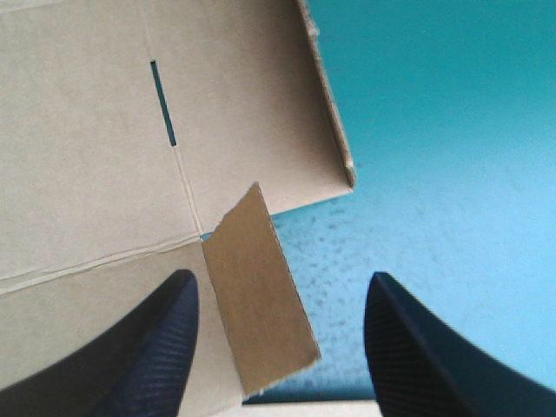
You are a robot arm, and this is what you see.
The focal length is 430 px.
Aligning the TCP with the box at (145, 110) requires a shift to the left.
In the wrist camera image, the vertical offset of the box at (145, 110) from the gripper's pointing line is 2.2 cm up.
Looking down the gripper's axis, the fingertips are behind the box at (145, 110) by 17.3 cm.
